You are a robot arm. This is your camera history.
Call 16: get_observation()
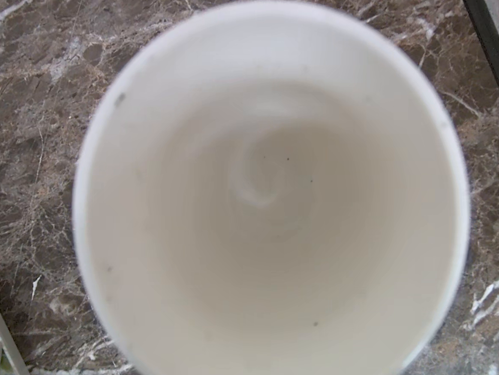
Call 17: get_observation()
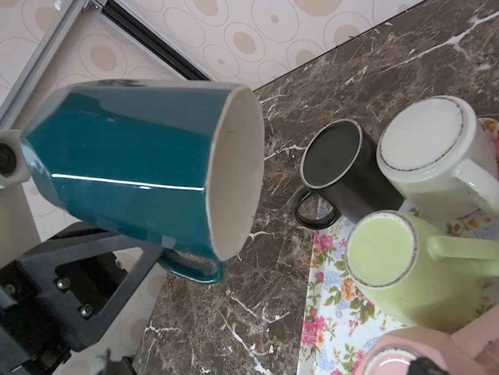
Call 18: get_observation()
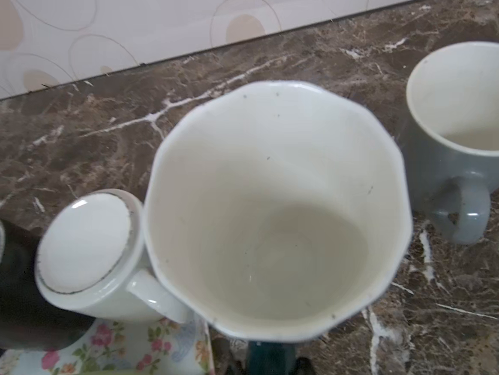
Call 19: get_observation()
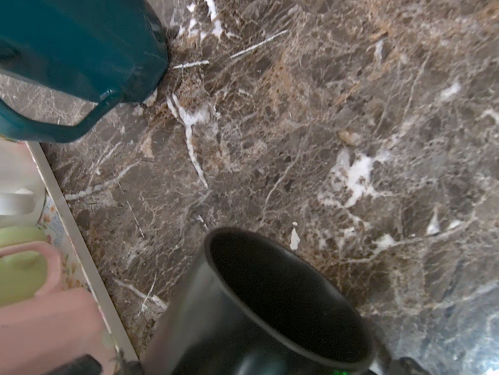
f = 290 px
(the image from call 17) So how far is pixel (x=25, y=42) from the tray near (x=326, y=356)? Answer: Just about 32.2in.
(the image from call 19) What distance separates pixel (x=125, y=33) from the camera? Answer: 7.0in.
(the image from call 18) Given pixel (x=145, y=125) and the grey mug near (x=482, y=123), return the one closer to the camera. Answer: The grey mug near (x=482, y=123) is closest.
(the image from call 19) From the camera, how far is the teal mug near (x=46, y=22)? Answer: About 5.6in.
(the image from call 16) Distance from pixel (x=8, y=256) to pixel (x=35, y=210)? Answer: My estimate is 1.5in.
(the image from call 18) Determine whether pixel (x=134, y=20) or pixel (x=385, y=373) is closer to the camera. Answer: Pixel (x=385, y=373) is in front.
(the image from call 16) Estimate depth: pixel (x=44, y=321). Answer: 8.9in from the camera.
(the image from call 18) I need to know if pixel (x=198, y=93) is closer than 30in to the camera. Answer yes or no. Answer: yes
